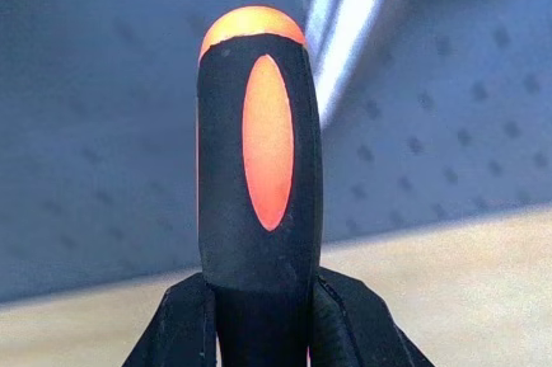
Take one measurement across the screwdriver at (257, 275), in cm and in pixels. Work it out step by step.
Physical span ≈ 1.9 cm
Edge pixels: (204, 276), (314, 274)
Span in the image = √((314 - 204)² + (276 - 274)²) = 110 px
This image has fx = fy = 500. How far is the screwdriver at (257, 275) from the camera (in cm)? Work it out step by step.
Depth = focal length · physical span / span in the image = 500 · 1.9 / 110 = 8.6 cm
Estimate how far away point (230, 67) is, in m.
0.090
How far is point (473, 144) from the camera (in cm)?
27.0
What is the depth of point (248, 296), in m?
0.086
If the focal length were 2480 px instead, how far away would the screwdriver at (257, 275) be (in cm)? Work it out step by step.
Depth = focal length · physical span / span in the image = 2480 · 1.9 / 110 = 42.8 cm
